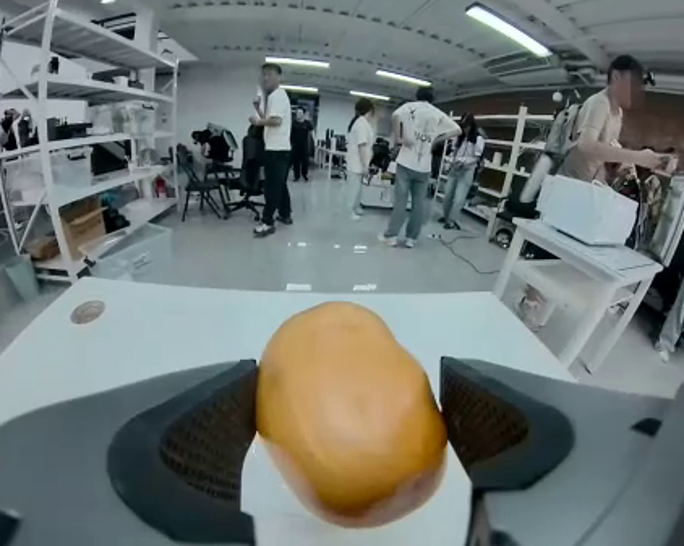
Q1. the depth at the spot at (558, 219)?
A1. 3.3 ft

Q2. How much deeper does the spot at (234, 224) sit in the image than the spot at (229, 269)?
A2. 2.9 ft

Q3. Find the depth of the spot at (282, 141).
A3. 8.1 ft

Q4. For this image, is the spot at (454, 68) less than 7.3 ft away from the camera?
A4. no

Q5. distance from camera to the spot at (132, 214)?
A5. 7.8 ft

